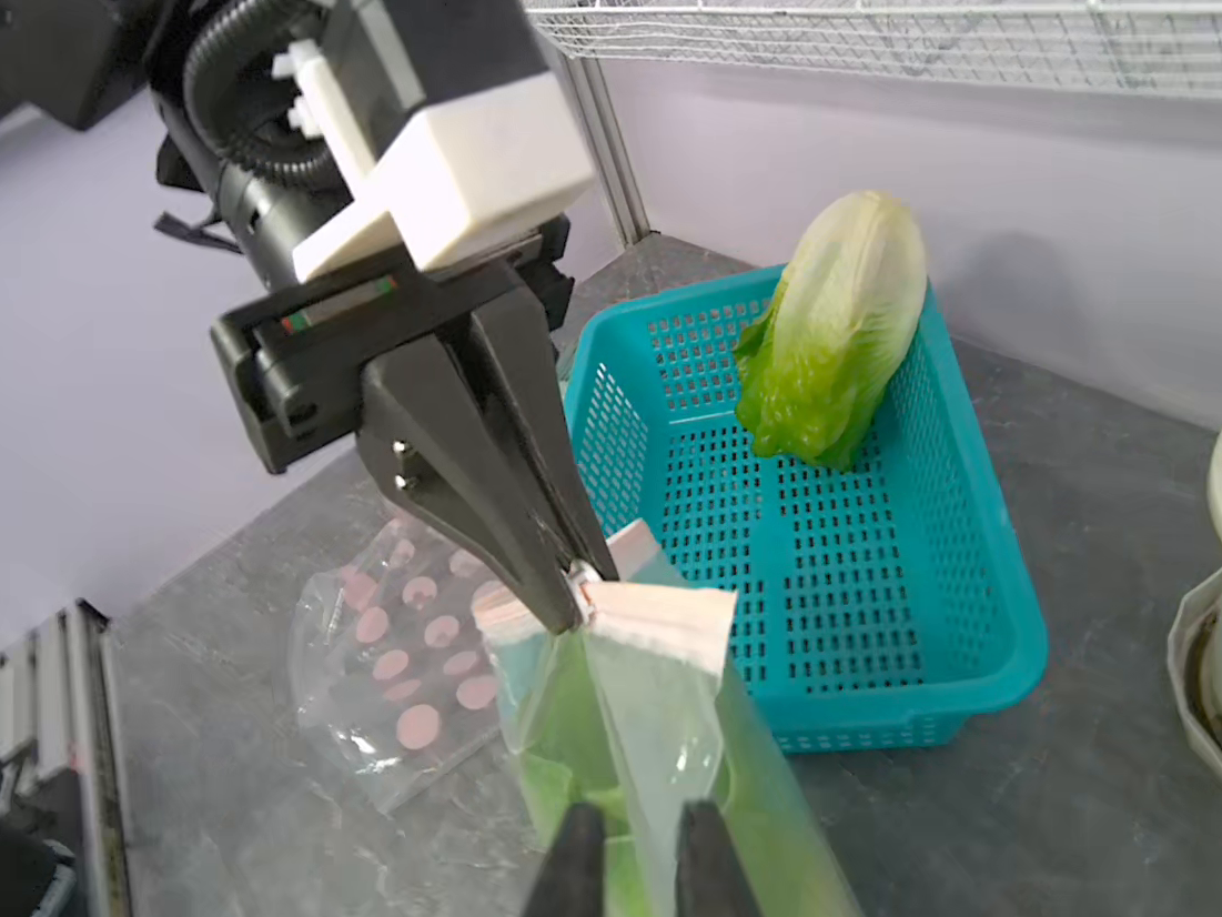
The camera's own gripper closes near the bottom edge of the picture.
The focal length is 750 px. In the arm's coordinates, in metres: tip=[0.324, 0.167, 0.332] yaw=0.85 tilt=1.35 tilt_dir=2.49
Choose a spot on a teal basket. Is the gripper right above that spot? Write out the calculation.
Teal basket: pixel (888, 633)
Where the gripper would land: below the picture
Offset right in the picture ≈ 0.061 m
Offset up in the picture ≈ 0.238 m
Picture right, in the arm's axes = (cos(yaw), sin(yaw)) = (cos(0.85), sin(0.85)) = (0.660, 0.751)
Picture up, in the arm's axes = (-sin(yaw), cos(yaw)) = (-0.751, 0.660)
Move = offset right × picture right + offset up × picture up = 0.061 × (0.660, 0.751) + 0.238 × (-0.751, 0.660) = (-0.138, 0.203) m
Goal = tip + move = (0.324, 0.167) + (-0.138, 0.203) = (0.186, 0.370) m
Distance to move = √((-0.138)² + 0.203²) = 0.245 m
Lined up (within 0.02 m)? 0.245 ≥ 0.02, so no
